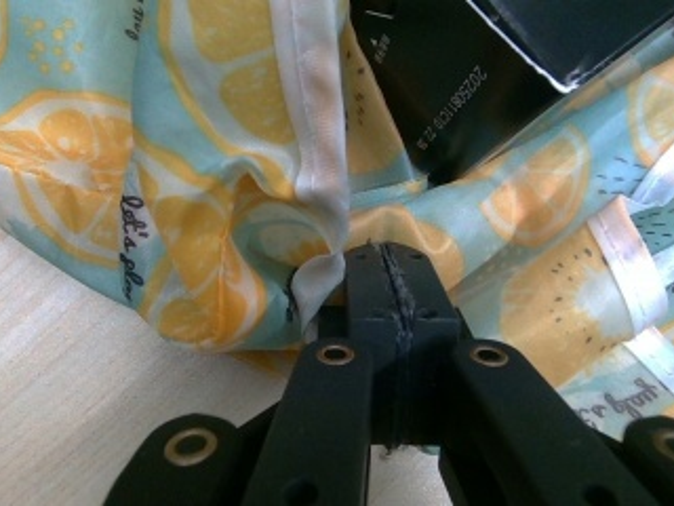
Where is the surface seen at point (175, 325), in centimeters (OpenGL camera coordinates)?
(-3.5, -1.6, -10.0)

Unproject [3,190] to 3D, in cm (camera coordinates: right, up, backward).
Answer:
(-7.0, 1.3, -9.7)

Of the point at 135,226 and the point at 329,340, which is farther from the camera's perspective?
the point at 135,226

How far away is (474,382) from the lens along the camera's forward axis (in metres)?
0.064

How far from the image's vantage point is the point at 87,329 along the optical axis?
0.109 meters

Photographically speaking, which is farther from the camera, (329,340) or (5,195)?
(5,195)

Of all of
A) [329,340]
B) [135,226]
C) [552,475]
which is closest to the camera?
[552,475]

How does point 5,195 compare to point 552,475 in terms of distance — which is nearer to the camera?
point 552,475

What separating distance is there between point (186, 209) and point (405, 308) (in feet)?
0.160

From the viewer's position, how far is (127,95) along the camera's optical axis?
11.0cm

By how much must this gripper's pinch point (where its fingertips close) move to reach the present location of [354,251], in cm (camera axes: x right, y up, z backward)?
(-0.7, 0.8, 1.6)

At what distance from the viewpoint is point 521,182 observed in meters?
0.122

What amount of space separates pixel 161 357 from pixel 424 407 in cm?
6.4

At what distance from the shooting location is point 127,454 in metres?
0.105

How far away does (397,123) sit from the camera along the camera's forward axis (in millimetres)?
117

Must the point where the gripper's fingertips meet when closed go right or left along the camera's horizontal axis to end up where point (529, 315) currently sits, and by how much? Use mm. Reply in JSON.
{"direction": "right", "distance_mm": 33}

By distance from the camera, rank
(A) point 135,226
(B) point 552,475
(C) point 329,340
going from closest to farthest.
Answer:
1. (B) point 552,475
2. (C) point 329,340
3. (A) point 135,226

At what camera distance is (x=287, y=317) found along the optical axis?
0.292ft

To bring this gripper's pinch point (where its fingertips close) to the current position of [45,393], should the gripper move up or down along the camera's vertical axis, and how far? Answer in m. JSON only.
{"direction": "down", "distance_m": 0.025}

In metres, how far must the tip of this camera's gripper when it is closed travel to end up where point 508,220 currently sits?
0.040

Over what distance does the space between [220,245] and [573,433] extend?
0.072m

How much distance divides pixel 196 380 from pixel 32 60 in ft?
0.273

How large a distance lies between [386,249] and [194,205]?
1.61 inches

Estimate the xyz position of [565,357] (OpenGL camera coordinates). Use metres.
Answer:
(0.051, -0.023, -0.101)

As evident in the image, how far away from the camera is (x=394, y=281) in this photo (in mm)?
87

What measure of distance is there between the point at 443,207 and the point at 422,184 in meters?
0.016

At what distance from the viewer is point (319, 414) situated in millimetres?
58
